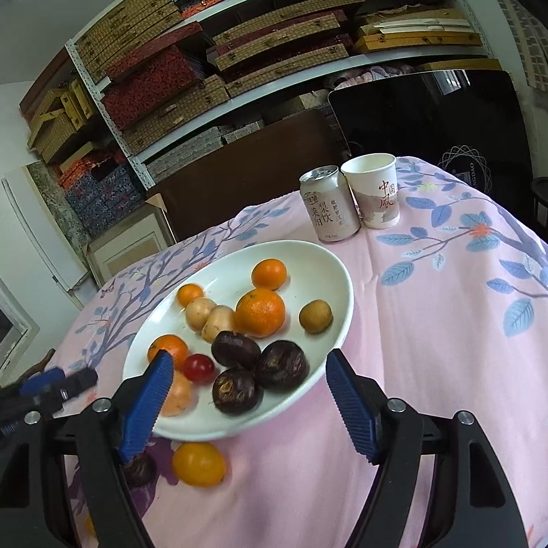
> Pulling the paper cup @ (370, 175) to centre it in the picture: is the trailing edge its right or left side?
Right.
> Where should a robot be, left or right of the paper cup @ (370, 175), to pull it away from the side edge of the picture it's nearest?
Left.
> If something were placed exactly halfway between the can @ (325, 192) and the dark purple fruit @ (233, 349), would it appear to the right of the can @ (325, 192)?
No.
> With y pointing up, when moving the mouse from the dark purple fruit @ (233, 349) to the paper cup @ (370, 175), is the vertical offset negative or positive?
Positive.
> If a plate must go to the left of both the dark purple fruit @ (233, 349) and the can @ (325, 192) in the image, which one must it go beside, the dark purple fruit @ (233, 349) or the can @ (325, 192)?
The dark purple fruit.
